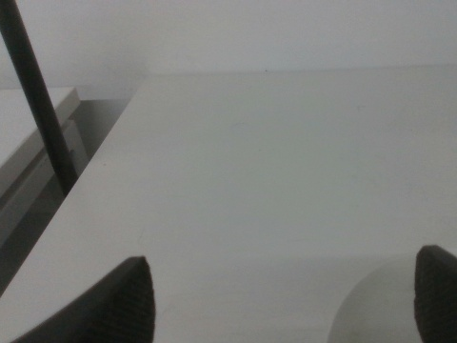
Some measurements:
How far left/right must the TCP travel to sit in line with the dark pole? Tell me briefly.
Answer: Measured left/right from the fingertips, the dark pole sits 8.5 inches to the left.
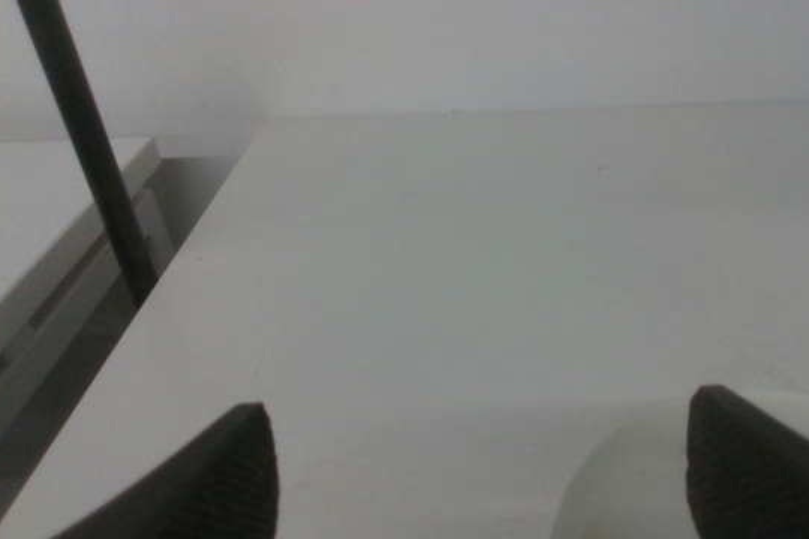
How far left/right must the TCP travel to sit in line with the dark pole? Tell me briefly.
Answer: Measured left/right from the fingertips, the dark pole sits 8.4 inches to the left.
